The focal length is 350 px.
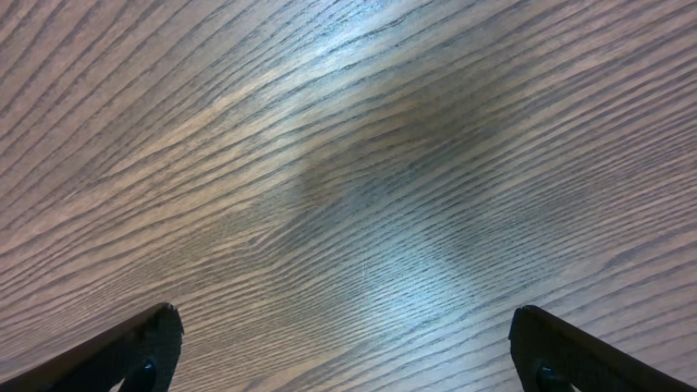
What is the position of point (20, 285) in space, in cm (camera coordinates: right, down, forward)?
(-22.2, 6.2, 23.9)

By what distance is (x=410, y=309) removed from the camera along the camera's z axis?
0.679 feet

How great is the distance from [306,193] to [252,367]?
0.135 meters

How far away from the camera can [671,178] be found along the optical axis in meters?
0.164

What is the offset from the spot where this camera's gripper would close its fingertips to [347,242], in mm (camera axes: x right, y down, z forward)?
(2, -8, 102)

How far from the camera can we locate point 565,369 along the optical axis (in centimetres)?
7.2

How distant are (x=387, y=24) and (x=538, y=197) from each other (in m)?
0.111

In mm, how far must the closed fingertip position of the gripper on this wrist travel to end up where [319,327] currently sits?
134

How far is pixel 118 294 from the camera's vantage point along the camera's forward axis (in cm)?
23.1

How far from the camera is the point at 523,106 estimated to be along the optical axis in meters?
0.162

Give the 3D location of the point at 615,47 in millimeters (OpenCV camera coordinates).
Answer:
(115, -63, 149)

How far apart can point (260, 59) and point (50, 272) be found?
0.670ft

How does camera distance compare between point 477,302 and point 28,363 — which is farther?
point 28,363

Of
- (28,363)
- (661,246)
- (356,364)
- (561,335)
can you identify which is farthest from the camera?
(28,363)

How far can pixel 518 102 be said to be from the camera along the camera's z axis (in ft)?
0.529

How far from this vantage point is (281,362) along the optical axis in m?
0.233

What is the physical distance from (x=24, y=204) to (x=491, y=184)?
10.78 inches

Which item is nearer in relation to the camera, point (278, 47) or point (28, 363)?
point (278, 47)

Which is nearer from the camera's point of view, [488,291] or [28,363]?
[488,291]

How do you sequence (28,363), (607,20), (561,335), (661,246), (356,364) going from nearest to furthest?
(561,335)
(607,20)
(661,246)
(356,364)
(28,363)

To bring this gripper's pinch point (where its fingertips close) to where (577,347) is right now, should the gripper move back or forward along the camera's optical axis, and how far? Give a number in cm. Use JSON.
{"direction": "back", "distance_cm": 2.6}

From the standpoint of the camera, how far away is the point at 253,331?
0.746 feet

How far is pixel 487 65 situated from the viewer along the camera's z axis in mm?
158

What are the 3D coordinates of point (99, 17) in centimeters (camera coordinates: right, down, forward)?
(-12.1, -8.7, 17.2)

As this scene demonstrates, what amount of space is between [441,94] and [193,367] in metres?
0.240

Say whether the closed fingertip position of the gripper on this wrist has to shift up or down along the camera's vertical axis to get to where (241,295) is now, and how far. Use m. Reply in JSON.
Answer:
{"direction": "down", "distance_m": 0.028}

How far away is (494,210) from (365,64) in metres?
0.097
